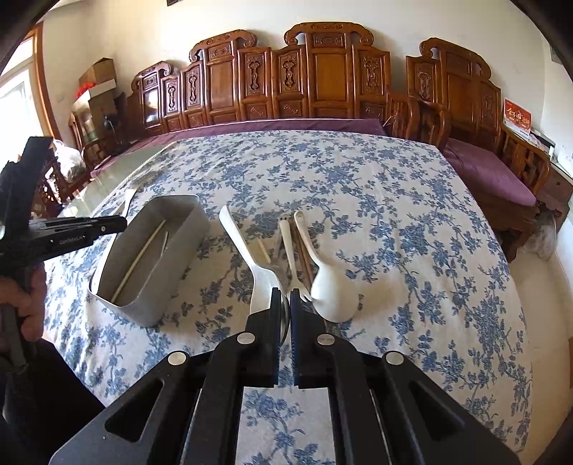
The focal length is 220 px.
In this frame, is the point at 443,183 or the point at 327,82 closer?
the point at 443,183

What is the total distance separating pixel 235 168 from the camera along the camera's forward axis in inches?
19.36

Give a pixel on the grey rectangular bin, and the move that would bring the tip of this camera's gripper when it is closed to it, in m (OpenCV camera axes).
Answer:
(150,257), offset (-0.221, -0.010, 0.184)

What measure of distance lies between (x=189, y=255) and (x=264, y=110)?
1.224 metres

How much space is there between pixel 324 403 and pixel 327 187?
0.342 m

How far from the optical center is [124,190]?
0.518m

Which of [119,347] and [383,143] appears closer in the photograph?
[119,347]

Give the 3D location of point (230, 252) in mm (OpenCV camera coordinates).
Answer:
(-76, 15, 305)

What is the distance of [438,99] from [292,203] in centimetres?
124.7

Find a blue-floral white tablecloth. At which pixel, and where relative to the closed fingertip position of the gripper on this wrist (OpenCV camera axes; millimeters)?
(394, 214), offset (178, -80, 201)

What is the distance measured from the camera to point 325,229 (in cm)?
32.1

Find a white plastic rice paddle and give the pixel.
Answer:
(243,246)

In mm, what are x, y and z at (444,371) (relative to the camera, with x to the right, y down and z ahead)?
(168, 137, 156)

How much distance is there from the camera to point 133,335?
21.8cm

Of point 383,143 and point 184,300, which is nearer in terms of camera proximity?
point 184,300

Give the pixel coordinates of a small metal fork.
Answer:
[304, 293]

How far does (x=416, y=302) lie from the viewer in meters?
0.221

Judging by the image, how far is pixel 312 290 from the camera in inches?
9.18

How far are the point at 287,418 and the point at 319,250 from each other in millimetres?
209

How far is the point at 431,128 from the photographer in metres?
0.664

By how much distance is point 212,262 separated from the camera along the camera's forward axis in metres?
0.295
